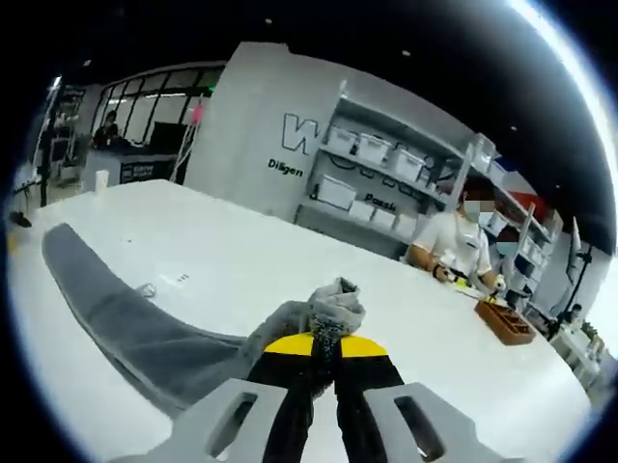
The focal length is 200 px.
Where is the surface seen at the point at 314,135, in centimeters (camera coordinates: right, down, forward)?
(-7.1, -129.0, 228.2)

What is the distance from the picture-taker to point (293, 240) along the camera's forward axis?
2.366ft

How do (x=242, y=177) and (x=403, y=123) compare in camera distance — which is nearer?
(x=403, y=123)

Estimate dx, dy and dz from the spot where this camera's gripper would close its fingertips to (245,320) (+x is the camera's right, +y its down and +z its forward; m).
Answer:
(-0.135, 0.079, 0.180)

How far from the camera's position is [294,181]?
8.063 feet

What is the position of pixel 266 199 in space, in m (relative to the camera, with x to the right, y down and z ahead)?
(-0.690, -0.526, 2.518)

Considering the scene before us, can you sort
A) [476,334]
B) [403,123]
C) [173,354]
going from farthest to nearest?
[403,123] → [476,334] → [173,354]

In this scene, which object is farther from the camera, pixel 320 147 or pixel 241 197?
pixel 241 197

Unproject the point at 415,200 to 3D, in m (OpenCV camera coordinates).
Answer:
(1.267, -0.533, 2.469)

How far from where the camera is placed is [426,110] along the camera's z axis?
6.819 feet

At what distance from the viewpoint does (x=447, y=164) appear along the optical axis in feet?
7.459

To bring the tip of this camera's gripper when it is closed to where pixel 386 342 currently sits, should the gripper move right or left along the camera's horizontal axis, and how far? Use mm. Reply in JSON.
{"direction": "right", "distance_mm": 125}

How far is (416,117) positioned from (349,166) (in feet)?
3.917

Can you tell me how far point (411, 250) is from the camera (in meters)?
1.113

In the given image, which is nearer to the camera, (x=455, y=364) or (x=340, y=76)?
(x=455, y=364)

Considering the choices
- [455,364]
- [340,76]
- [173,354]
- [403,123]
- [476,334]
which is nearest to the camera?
[173,354]

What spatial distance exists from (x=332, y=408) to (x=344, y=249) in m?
0.657

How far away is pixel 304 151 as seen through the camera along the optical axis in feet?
7.702

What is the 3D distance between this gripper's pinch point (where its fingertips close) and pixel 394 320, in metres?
0.396

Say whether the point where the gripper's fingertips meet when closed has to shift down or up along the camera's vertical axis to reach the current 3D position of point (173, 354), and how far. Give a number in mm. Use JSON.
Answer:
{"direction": "down", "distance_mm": 83}

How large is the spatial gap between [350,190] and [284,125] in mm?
1186

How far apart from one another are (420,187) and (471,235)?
1.002m

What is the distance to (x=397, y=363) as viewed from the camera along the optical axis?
0.316 m

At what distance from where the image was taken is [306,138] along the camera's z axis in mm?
2295

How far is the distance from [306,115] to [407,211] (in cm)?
179.7

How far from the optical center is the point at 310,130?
7.425 ft

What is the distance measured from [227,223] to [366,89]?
8.266ft
